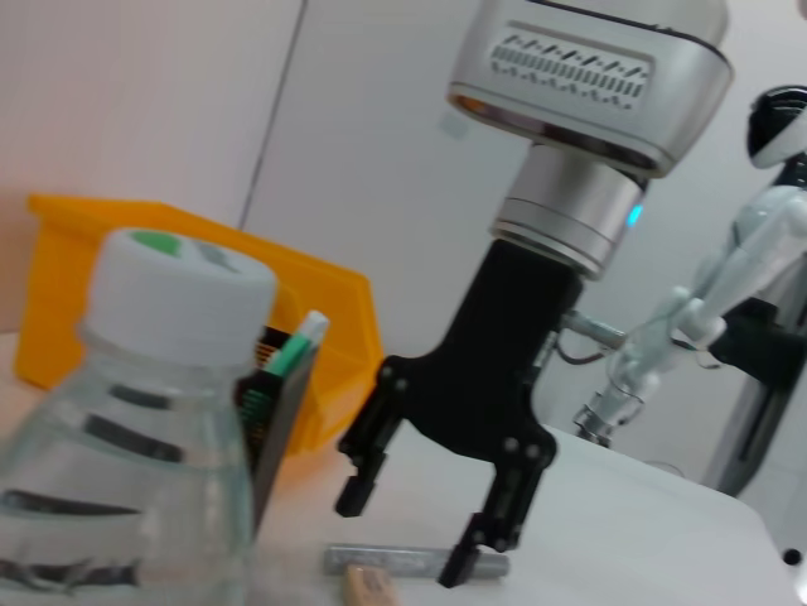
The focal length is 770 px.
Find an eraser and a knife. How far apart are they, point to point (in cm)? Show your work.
Eraser: at (365, 583), depth ≈ 36.8 cm
Knife: at (405, 559), depth ≈ 40.5 cm
Offset in the image plane ≈ 2.0 cm
Depth offset = 40.5 - 36.8 = 3.7 cm
Total distance = sqrt(offset in the image plane^2 + depth offset^2) = sqrt(2.0^2 + 3.7^2) = 4.2 cm
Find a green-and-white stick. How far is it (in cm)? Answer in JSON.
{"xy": [296, 347], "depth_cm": 34.7}
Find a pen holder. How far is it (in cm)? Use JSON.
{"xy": [280, 424], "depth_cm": 34.4}
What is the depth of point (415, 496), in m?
0.511
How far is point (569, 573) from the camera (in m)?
0.474
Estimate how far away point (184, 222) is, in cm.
57.7
